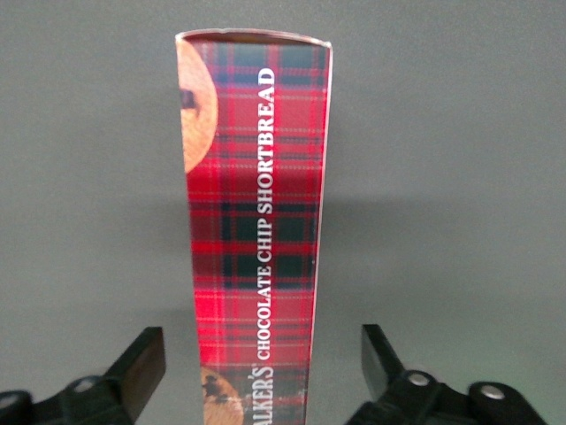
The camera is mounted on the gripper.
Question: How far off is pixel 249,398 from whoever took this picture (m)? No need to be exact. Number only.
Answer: 0.14

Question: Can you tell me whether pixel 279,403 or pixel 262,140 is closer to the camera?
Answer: pixel 262,140

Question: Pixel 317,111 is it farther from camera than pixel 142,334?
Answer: No

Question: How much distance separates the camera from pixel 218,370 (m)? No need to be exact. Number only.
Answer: 0.13

